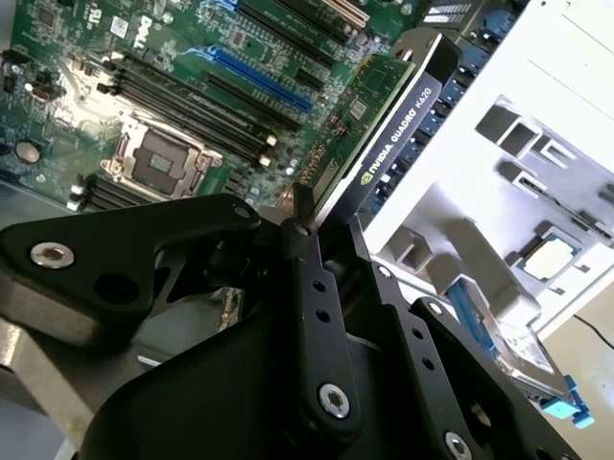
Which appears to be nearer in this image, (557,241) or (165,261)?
(165,261)

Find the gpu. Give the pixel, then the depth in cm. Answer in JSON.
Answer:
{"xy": [384, 126], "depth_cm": 12.2}

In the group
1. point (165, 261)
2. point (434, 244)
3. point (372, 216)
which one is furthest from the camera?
point (434, 244)

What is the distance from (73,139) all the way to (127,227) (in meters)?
0.338

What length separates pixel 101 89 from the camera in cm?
31.2

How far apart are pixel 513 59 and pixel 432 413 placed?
181 millimetres

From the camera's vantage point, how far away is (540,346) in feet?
1.301

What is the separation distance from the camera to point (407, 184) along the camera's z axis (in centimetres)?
21.6

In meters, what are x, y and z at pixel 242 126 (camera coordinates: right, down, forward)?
(-0.058, -0.093, 0.346)

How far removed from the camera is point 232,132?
34.8 centimetres

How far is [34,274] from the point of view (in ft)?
0.196

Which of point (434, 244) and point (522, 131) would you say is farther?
point (434, 244)

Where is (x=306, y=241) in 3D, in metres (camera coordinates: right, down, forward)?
(0.000, 0.004, 0.115)

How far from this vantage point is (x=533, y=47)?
180 millimetres

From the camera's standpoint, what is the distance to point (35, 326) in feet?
0.203

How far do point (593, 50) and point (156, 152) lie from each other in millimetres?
410

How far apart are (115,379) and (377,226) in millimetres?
185

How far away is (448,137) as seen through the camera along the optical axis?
0.666ft
